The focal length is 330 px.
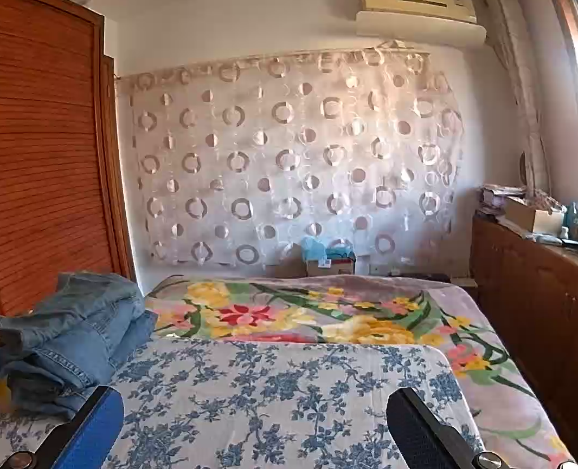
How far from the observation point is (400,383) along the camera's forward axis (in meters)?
0.427

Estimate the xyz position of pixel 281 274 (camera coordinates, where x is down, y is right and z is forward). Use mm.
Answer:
(280, -54, 2325)

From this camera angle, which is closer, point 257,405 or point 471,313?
point 257,405

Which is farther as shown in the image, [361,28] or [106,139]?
[361,28]

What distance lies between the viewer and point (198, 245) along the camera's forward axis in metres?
2.342

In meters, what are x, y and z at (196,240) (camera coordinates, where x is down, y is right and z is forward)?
(0.031, -0.655, 2.334)

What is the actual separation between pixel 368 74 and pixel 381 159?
0.589 meters

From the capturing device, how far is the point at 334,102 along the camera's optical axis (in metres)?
2.084

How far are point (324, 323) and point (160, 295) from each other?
2.507ft

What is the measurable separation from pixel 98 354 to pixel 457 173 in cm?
229.1

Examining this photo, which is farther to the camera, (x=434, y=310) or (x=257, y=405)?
(x=434, y=310)

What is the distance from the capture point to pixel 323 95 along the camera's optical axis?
2.082m

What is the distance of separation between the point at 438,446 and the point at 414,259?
89.85 inches

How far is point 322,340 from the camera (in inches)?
41.73

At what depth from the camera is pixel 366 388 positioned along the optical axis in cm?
42.2

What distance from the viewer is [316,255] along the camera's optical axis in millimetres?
2165

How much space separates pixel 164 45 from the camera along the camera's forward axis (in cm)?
209.5

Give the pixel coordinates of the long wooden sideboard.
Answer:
(572, 302)
